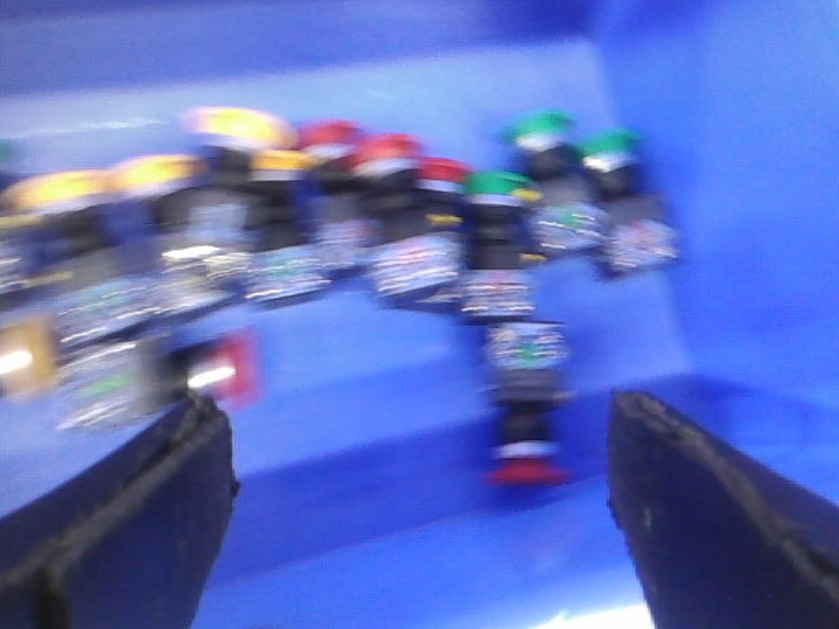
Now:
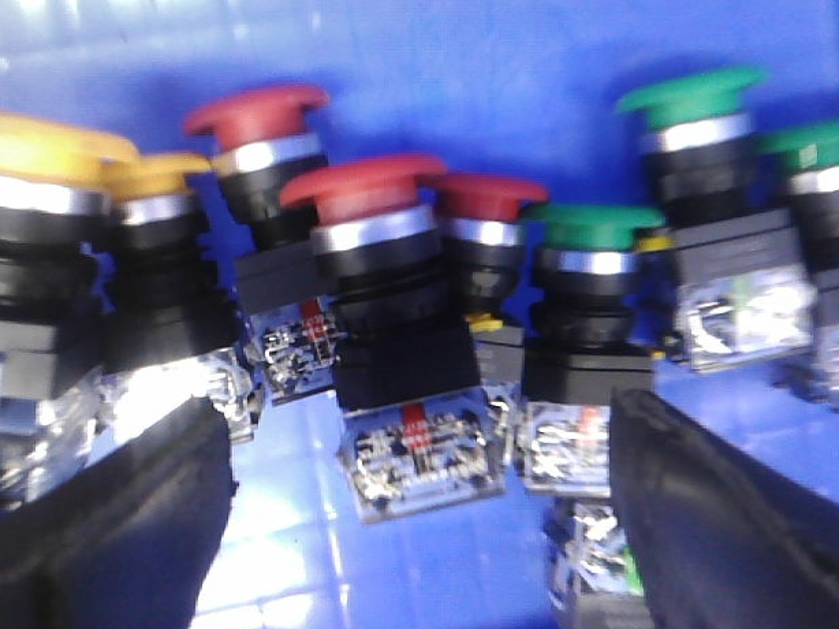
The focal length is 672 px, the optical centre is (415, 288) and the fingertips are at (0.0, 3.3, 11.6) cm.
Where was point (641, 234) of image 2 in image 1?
[516, 188]
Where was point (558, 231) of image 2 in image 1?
[476, 184]
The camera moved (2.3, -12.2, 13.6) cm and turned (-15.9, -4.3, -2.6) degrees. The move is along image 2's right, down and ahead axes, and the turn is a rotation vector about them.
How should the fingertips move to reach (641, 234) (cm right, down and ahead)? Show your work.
Same point in image 1: (516, 188)
Lens distortion: small
With the camera's turn undone = (516, 188) rotated by (15.9, 4.3, 2.6) degrees = (589, -13)
Parallax in y = -13 - 234 = -247 px
Pixels from centre = -13 - 288 = -301 px
Depth = (focal length * move down - pixels from centre * move ahead) / parallax = (672 * (-12.2) - (-301) * 13.6) / (-247) = (-8198.4 - (-4093.6)) / (-247) = -4104.8 / (-247) = 16.6 cm
Right of the camera = (x - centre x) * depth / focal length = (641 - 415) * 16.6 / 672 = 5.6 cm
Down from the camera = (y - centre y) * depth / focal length = (234 - 288) * 16.6 / 672 = -1.3 cm
From the fingertips = (right, down, depth) - fingertips = (5.6, -1.3, 16.6) - (0.0, 3.3, 11.6) = (5.6, -4.6, 5.0) cm
Between the fingers? no
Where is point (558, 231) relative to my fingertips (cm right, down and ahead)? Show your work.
Same point in image 1: (476, 184)
Lens distortion: small
With the camera's turn undone = (476, 184) rotated by (15.9, 4.3, 2.6) degrees = (545, -19)
Parallax in y = -19 - 231 = -250 px
Pixels from centre = -19 - 288 = -307 px
Depth = (focal length * move down - pixels from centre * move ahead) / parallax = (672 * (-12.2) - (-307) * 13.6) / (-250) = (-8198.4 - (-4175.2)) / (-250) = -4023.2 / (-250) = 16.1 cm
Right of the camera = (x - centre x) * depth / focal length = (558 - 415) * 16.1 / 672 = 3.4 cm
Down from the camera = (y - centre y) * depth / focal length = (231 - 288) * 16.1 / 672 = -1.4 cm
From the fingertips = (right, down, depth) - fingertips = (3.4, -1.4, 16.1) - (0.0, 3.3, 11.6) = (3.4, -4.7, 4.5) cm
Between the fingers? no
